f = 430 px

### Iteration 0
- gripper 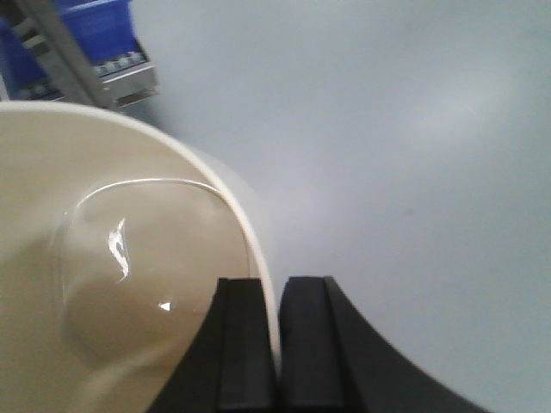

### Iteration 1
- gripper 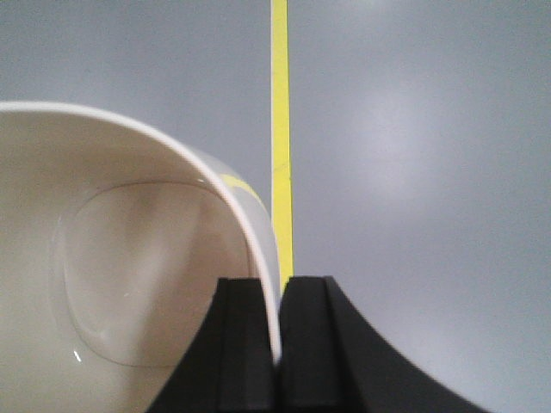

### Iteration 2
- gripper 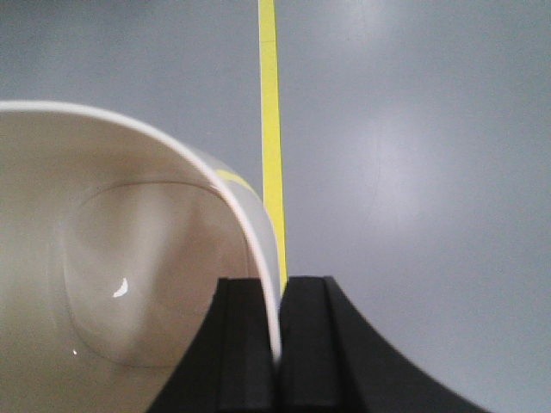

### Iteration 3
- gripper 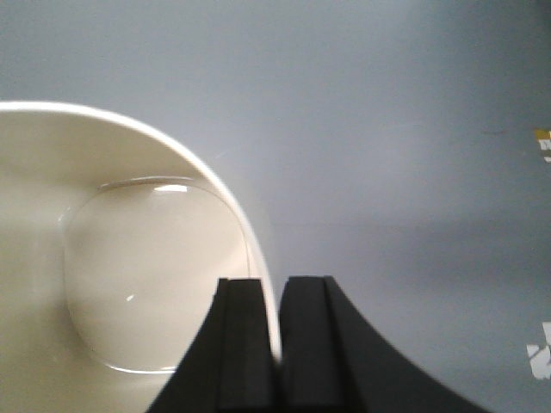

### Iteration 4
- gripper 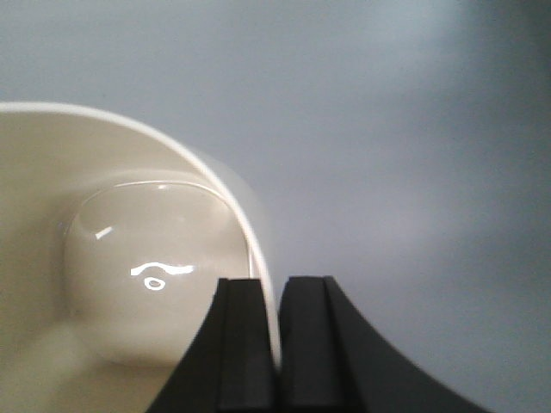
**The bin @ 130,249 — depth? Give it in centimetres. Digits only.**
18.4

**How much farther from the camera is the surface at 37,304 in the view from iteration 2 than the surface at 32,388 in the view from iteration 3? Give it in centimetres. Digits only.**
2.5

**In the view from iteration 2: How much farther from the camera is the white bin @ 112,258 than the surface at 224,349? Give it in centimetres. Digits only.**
10.4

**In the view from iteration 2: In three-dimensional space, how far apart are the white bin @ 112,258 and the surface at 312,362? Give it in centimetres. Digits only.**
13.1

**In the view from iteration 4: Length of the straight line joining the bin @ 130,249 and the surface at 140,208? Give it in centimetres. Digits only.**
1.9

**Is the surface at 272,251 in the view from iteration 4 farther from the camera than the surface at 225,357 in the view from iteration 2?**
yes

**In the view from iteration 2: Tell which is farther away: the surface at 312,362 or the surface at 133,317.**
surface at 133,317

